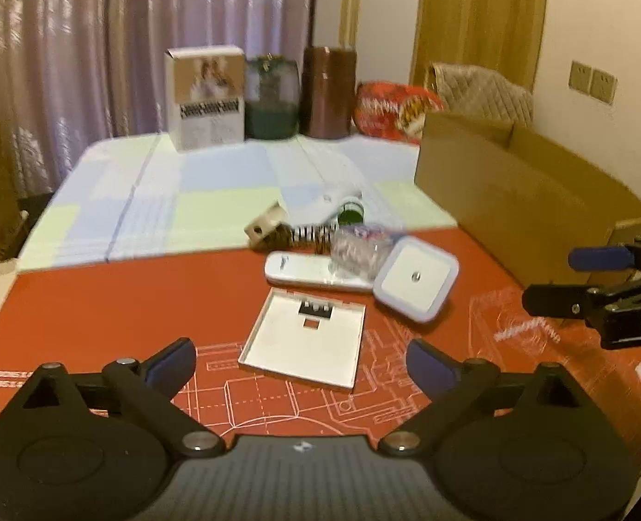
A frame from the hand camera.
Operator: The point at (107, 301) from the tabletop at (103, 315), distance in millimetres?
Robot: 19 millimeters
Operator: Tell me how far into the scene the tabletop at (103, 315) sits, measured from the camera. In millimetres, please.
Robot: 269 millimeters
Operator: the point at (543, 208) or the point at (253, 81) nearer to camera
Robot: the point at (543, 208)
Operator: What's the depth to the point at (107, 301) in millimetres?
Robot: 284 millimeters
